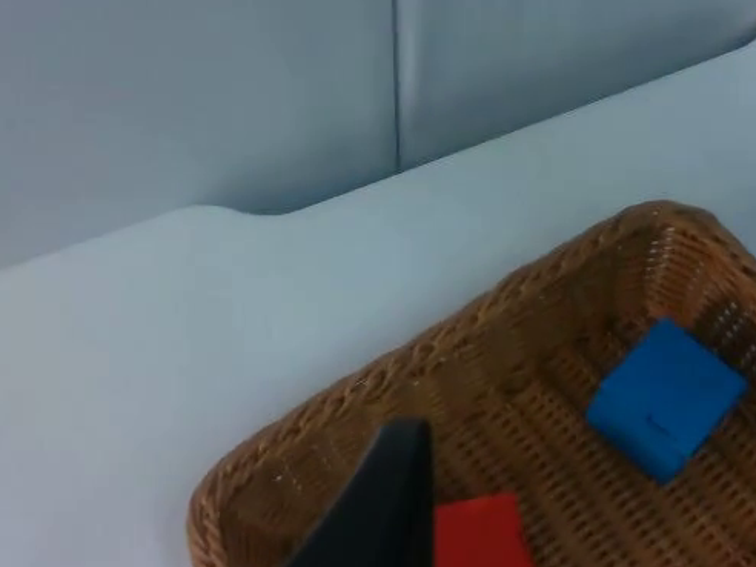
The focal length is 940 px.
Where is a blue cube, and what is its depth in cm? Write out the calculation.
Location: (670, 392)
Edges: (622, 449), (705, 348)
Apparent span = √((705 - 622)² + (449 - 348)²) = 131 px
True span ≈ 6.5 cm
Distance from the camera = focal length · true span / apparent span = 940 · 6.5 / 131 = 46.6 cm
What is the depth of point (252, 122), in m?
0.52
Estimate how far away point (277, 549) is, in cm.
43.4
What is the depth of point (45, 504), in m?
0.46
